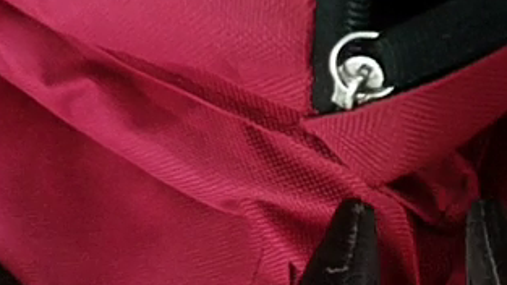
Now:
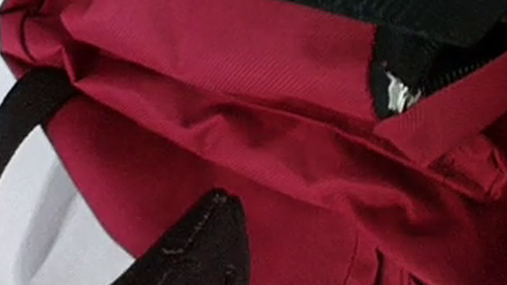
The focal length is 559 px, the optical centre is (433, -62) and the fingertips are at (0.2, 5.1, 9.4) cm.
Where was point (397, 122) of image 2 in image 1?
[336, 122]
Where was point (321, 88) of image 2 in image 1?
[234, 61]
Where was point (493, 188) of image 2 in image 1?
[450, 209]
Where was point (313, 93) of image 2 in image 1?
[222, 66]
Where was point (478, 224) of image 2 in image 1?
[424, 248]
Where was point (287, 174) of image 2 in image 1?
[174, 163]
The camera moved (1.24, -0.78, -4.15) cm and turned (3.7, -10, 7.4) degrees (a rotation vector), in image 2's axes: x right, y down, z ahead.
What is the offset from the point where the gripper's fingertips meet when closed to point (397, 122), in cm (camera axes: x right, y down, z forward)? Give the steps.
In image 1: (336, 122)
Lens distortion: large, but it mostly cancels out here
Without the rotation = (336, 122) rotated by (-3.7, 10, -7.4) degrees = (460, 165)
Shift in x = 460 - 397 = 63 px
Pixels from centre = 460 - 433 = 27 px
Depth = (focal length * move right - pixels from centre * move ahead) / shift = (559 * 1.24 - 27 * (-4.15)) / 63 = (693.16 - (-112.05)) / 63 = 805.21 / 63 = 12.8 cm
Right of the camera: about -0.9 cm
Down from the camera: about 4.4 cm
Offset = (right, down, depth) - fingertips = (-0.9, 4.4, 12.8) - (0.2, 5.1, 9.4) = (-1.1, -0.7, 3.4) cm
Between the fingers? no
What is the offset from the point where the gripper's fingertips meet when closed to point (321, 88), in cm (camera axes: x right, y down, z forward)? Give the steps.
In image 1: (234, 61)
Lens distortion: too large to triangulate
Depth: about 14.8 cm
Right of the camera: about -3.1 cm
Down from the camera: about 4.1 cm
Offset = (right, down, depth) - fingertips = (-3.1, 4.1, 14.8) - (0.2, 5.1, 9.4) = (-3.3, -1.0, 5.4) cm
Between the fingers? no
